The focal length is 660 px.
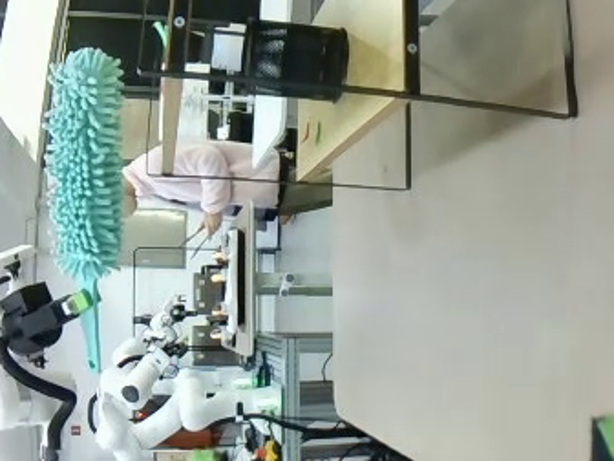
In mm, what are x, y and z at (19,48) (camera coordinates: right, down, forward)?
(-2708, -1672, 5575)

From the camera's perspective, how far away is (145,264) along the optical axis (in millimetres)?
6045

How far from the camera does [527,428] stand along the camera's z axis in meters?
0.58

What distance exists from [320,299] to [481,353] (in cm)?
238.8

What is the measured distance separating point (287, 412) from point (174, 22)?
2.14 meters

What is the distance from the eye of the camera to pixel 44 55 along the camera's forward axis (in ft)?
18.53

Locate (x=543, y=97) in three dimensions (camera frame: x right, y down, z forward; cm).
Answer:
(21.8, -12.5, 57.4)

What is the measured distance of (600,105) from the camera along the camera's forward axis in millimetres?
490

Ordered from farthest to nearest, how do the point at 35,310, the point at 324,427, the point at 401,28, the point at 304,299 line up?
the point at 304,299 > the point at 324,427 > the point at 35,310 > the point at 401,28

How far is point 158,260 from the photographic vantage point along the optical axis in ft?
19.94

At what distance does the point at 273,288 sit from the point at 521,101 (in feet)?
7.22

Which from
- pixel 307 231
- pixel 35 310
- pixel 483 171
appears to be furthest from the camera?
pixel 307 231

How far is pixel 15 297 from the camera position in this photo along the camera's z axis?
86.9cm

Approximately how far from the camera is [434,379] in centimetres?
80.4

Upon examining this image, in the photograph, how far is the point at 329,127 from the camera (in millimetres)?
700

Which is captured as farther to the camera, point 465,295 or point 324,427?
point 324,427

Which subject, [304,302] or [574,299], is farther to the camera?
[304,302]

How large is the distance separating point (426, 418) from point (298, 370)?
171.1cm

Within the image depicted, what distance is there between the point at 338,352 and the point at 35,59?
5399mm

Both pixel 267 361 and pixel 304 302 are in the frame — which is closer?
pixel 267 361

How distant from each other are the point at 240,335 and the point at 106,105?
1.86 metres

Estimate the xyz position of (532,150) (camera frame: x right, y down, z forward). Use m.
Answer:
(0.213, -0.077, 0.594)

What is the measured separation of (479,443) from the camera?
2.225 ft
